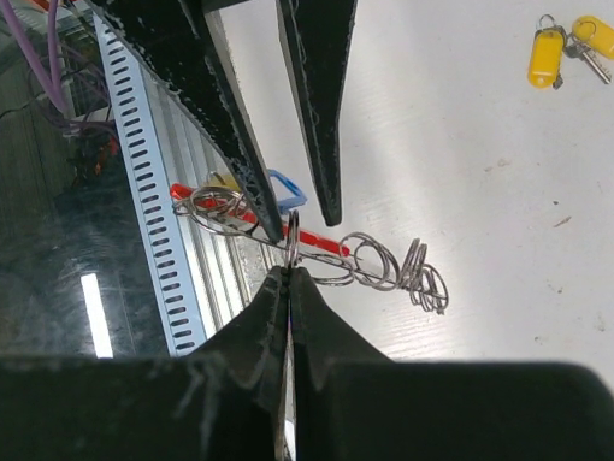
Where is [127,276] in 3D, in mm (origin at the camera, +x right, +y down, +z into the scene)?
(-171, 43, 441)

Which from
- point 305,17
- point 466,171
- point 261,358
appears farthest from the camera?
point 466,171

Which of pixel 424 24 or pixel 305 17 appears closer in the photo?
pixel 305 17

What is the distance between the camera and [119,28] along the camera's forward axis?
0.306 ft

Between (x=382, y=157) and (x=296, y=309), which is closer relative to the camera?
(x=296, y=309)

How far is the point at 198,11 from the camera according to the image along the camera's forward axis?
0.098 meters

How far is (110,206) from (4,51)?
720 mm

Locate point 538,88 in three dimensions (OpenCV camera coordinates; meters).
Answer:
(0.196, -0.120, 0.396)

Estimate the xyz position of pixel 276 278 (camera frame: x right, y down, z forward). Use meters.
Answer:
(-0.008, 0.013, 0.128)

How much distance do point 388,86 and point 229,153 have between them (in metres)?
0.322

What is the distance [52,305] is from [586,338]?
0.486 m

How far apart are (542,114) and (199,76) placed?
370 mm

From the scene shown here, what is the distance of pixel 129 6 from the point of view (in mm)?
90

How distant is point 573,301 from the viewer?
38.6 cm

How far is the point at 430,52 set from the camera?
410 millimetres

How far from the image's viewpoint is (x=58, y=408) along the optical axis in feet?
0.103

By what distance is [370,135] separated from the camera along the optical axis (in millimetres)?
414

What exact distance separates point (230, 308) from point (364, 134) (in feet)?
0.648

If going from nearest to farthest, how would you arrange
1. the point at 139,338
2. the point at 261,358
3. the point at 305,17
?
the point at 261,358, the point at 305,17, the point at 139,338

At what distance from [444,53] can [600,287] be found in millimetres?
233

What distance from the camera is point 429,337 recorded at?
399mm

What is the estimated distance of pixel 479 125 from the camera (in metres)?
0.402

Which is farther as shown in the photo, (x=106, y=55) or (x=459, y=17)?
(x=106, y=55)
